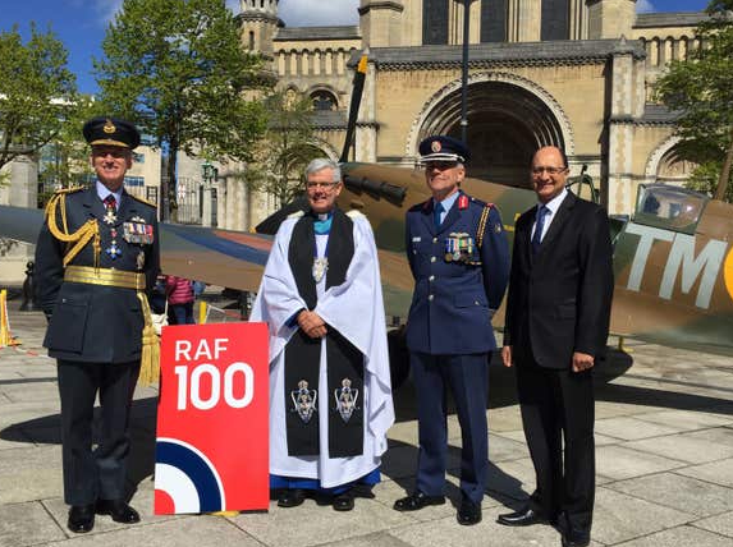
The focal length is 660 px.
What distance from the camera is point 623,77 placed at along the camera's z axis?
3701cm

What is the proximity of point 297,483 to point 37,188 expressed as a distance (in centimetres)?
3783

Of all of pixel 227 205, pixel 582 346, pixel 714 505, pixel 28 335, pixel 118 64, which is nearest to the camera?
pixel 582 346

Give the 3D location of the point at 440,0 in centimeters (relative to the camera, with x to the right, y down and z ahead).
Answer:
(556, -2049, 4929)

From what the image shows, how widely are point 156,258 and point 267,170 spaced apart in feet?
95.5

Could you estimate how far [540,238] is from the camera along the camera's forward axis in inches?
165

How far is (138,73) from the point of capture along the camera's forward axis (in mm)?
24740

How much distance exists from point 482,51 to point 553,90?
4.75 metres

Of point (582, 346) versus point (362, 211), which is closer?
point (582, 346)

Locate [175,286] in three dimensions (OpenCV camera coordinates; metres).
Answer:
(-3.41, 0.24, 11.86)

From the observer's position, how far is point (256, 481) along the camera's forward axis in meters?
4.26

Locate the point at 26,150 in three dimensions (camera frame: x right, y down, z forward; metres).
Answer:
(-13.09, -4.75, 25.43)

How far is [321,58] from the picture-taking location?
50330mm

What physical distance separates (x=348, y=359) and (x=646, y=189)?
5154 millimetres

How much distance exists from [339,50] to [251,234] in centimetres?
4316

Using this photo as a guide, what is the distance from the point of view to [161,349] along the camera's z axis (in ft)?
13.8

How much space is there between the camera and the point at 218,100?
994 inches

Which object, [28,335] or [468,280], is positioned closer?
[468,280]

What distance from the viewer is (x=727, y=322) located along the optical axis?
293 inches

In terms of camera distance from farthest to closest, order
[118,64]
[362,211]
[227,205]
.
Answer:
[227,205] → [118,64] → [362,211]

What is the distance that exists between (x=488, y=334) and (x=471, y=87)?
3760 cm

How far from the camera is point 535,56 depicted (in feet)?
126
